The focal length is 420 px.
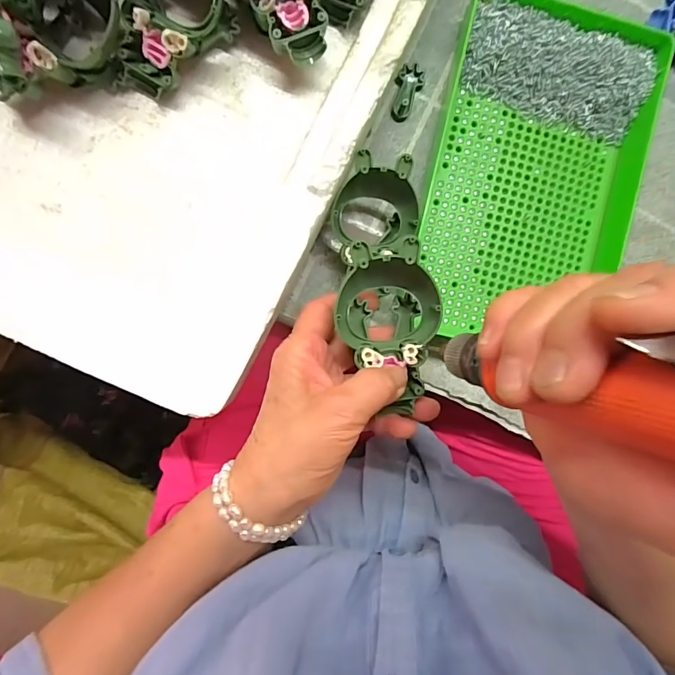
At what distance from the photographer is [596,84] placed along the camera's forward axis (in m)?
0.30

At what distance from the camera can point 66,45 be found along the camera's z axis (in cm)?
26.8

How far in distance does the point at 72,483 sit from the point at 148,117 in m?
0.50

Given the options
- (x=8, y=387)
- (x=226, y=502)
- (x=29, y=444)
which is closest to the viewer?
(x=226, y=502)

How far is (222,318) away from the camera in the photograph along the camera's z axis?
263 mm

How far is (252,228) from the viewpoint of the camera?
0.889ft

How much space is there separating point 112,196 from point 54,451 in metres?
0.48

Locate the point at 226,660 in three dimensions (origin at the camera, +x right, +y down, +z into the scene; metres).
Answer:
(-0.051, 0.148, 0.192)

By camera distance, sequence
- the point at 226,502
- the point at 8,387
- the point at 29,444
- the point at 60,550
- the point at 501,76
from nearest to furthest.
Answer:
1. the point at 226,502
2. the point at 501,76
3. the point at 60,550
4. the point at 29,444
5. the point at 8,387

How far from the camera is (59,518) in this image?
497 mm

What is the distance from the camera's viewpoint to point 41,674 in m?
0.22

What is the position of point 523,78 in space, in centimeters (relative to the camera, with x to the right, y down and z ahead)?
(13.5, -18.8, 30.4)

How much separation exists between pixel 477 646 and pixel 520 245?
0.26 m

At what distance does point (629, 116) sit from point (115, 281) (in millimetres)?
385

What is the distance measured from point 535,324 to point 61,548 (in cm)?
60.0

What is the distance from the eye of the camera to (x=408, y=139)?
320 millimetres

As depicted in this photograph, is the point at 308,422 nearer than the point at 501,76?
Yes

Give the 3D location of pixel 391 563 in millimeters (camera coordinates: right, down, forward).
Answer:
(31, 129, 239)

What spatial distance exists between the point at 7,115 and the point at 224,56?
0.14 m

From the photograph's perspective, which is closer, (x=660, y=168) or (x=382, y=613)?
(x=382, y=613)

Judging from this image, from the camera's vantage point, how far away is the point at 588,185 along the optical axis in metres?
0.32

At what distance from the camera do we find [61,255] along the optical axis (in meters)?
0.27

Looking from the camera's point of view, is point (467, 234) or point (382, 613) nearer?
point (382, 613)
